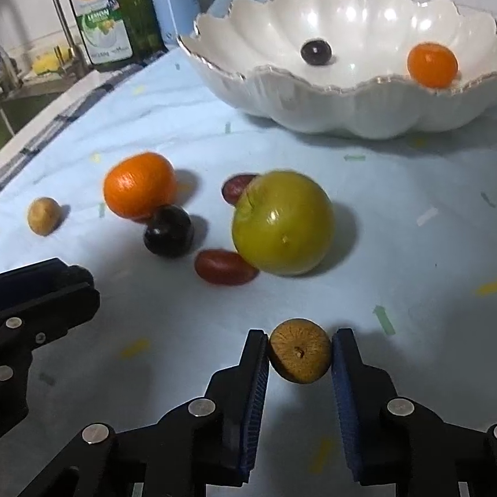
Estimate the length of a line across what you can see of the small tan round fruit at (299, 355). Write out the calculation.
Physical size ~ 2.2 cm
Edges: (299, 318), (299, 384)
Size in the image = 384 - 318 = 66 px
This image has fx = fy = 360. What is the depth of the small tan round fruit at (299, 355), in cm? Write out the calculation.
Distance = focal length * physical size / size in the image = 360 * 2.2 / 66 = 12.0 cm
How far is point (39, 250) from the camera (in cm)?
19.4
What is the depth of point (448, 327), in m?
0.146
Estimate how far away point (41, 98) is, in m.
0.466
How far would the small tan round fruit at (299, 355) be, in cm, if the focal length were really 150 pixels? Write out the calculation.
Distance = focal length * physical size / size in the image = 150 * 2.2 / 66 = 5.0 cm
